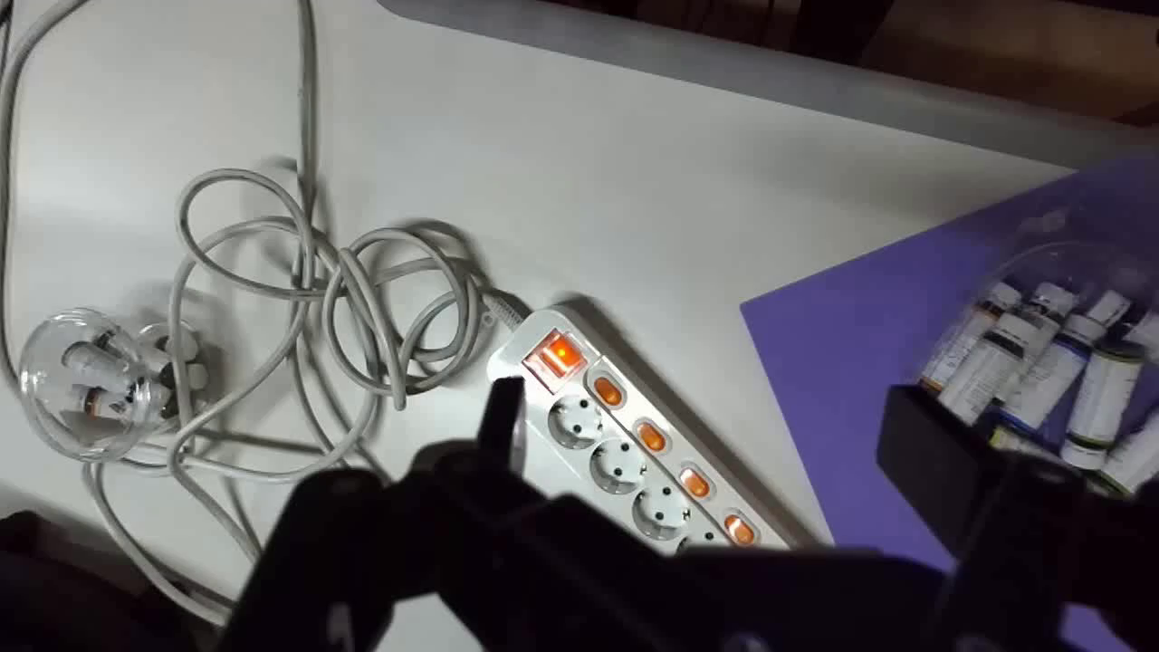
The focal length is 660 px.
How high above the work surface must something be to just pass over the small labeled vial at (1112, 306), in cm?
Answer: 2.8
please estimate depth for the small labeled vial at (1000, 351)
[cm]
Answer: 38.7
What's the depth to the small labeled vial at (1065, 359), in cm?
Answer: 39.6
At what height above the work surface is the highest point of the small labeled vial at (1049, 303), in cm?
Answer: 3.5
